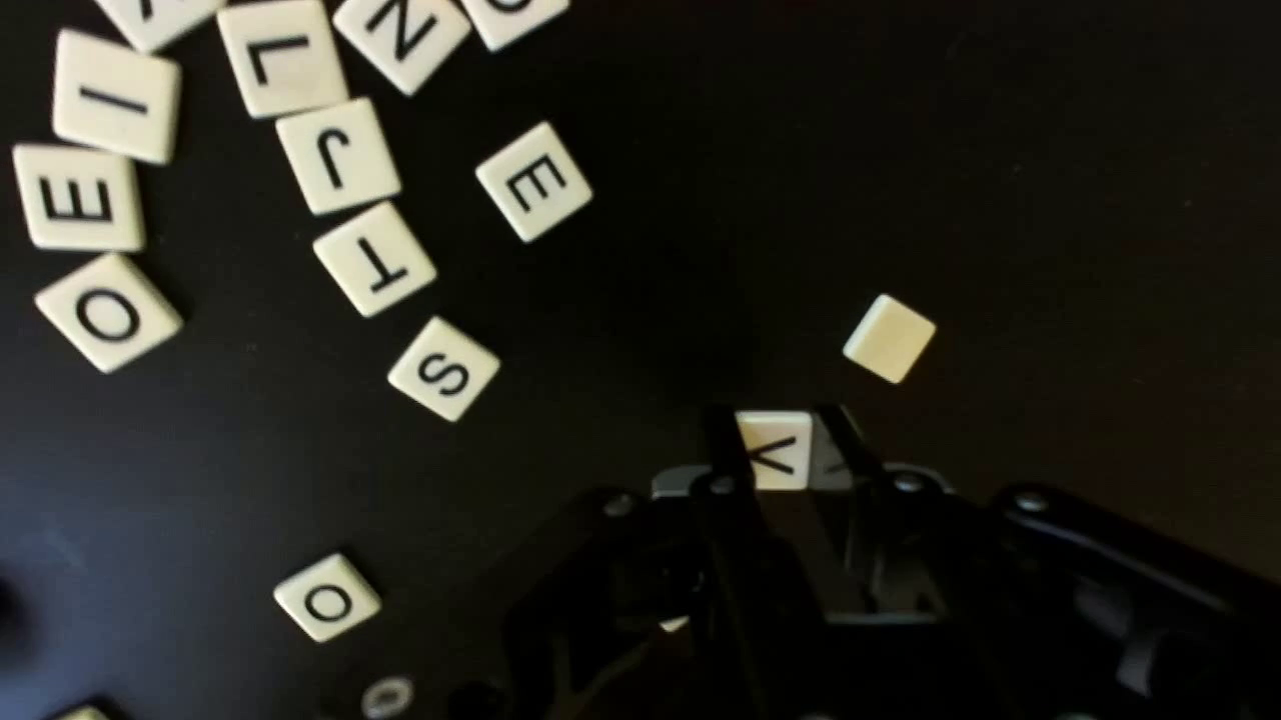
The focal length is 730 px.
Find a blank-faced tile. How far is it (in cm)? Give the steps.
Position in the image: (891, 339)
Opposite edges: (869, 370), (910, 308)
Size in the image = sqrt((910 - 869)^2 + (370 - 308)^2) = 74 px
Physical size: about 2.0 cm
Distance = focal length * physical size / size in the image = 730 * 2.0 / 74 = 19.7 cm
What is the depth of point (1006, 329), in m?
0.204
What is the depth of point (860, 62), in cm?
16.8
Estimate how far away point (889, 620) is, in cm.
9.7
